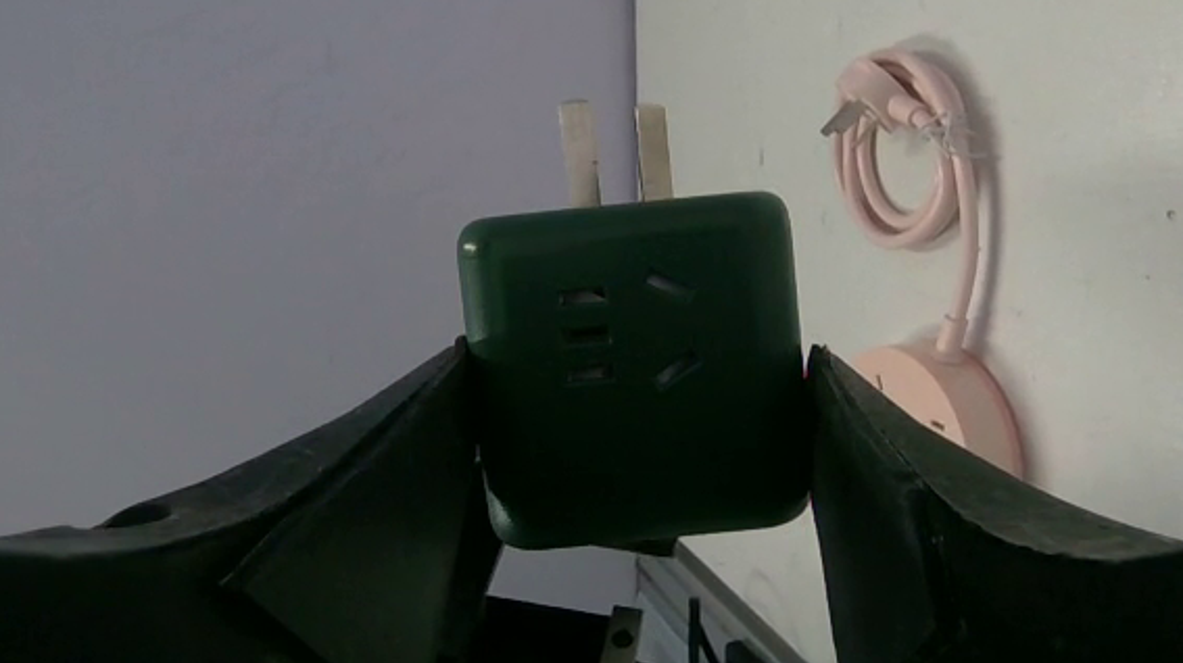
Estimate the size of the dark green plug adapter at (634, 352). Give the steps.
Physical size ≈ 5.5 cm
Endpoints: (618, 206), (655, 538)
Apparent size = √((655 - 618)² + (538 - 206)²) = 334 px
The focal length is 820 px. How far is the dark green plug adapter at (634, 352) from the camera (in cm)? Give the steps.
Distance from the camera = focal length · physical size / apparent size = 820 · 5.5 / 334 = 13.5 cm
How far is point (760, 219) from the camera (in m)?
0.14
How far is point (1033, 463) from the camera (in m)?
0.33
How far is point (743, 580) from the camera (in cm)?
57.0
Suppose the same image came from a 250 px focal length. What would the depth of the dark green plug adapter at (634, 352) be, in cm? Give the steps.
Distance from the camera = focal length · physical size / apparent size = 250 · 5.5 / 334 = 4.1 cm
